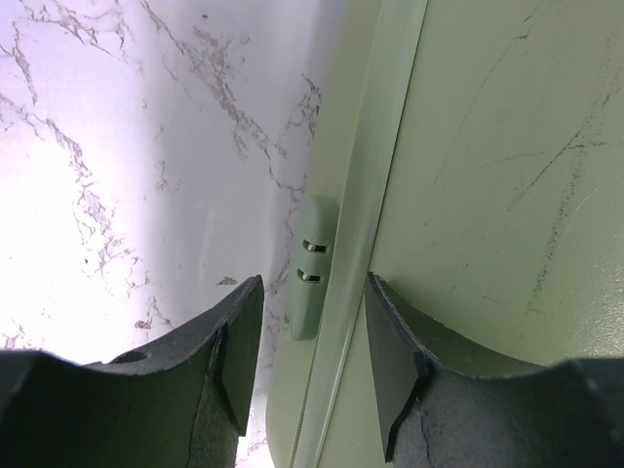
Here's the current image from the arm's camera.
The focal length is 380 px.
> which is deeper pixel x=284, y=147 or pixel x=60, y=148
pixel x=284, y=147
> which is deeper pixel x=552, y=339 or pixel x=91, y=65
pixel x=91, y=65
> which is deeper pixel x=325, y=239 or pixel x=514, y=163
pixel x=325, y=239
> Give me the direct distance from pixel x=284, y=147 to pixel x=91, y=65. Answer in cm. Digits only.
12.0
> What is the distance between the camera and pixel x=537, y=31? Answer in cm. Digits only.
11.0
